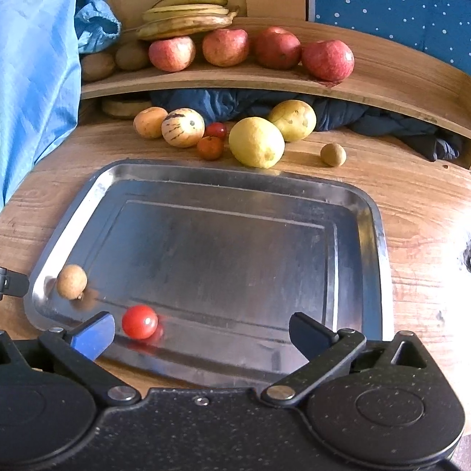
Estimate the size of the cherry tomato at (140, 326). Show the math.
Actual size ≈ 2.6 cm
Edge pixels: (140, 304), (140, 341)
Size in pixels = 341 − 304 = 37 px
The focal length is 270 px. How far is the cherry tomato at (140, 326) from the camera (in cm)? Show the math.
Depth = focal length × actual size ÷ size in pixels = 270 × 2.6 ÷ 37 = 19.0 cm
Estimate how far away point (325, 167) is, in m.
0.27
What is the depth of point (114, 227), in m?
0.25
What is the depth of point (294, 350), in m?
0.17
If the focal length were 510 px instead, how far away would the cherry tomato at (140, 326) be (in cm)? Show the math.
Depth = focal length × actual size ÷ size in pixels = 510 × 2.6 ÷ 37 = 35.8 cm
